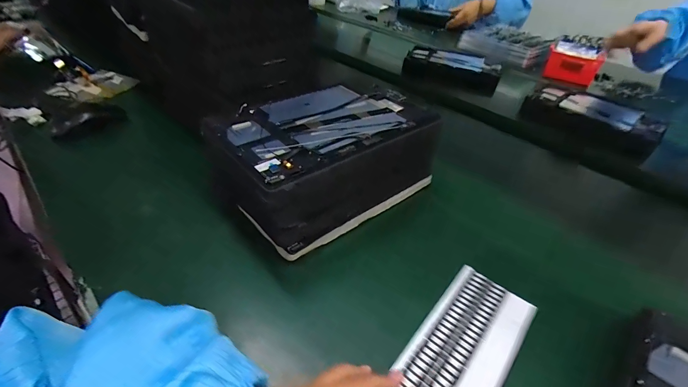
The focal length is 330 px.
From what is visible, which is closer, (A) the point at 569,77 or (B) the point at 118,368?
(B) the point at 118,368

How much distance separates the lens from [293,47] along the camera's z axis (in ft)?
1.516

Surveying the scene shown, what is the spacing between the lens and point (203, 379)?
8.09 inches

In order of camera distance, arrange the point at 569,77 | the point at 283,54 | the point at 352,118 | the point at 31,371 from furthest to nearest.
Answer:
the point at 569,77
the point at 283,54
the point at 352,118
the point at 31,371

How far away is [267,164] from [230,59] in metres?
0.175

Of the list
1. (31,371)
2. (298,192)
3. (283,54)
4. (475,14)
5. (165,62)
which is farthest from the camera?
(475,14)

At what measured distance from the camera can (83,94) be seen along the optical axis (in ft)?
2.021

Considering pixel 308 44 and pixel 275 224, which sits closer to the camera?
pixel 275 224

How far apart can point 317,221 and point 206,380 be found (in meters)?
0.175

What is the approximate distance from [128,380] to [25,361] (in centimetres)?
5.5

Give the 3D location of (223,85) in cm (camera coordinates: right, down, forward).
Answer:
(-15.0, -13.4, 41.2)

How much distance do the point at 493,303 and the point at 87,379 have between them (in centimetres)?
33.6

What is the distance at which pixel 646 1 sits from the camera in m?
1.248

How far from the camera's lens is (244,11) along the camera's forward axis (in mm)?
389

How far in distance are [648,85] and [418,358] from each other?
1.202m

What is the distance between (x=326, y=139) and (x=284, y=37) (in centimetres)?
18.9

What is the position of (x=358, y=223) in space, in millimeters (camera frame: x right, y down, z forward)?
(17, 36, 404)

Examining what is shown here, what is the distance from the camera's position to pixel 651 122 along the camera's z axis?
65.2cm

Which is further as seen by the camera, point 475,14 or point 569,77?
point 475,14

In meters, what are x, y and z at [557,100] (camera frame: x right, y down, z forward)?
(0.463, -0.202, 0.720)

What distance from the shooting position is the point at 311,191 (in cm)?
31.4

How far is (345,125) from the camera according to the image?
37.9cm

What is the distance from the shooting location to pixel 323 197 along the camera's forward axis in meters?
0.330
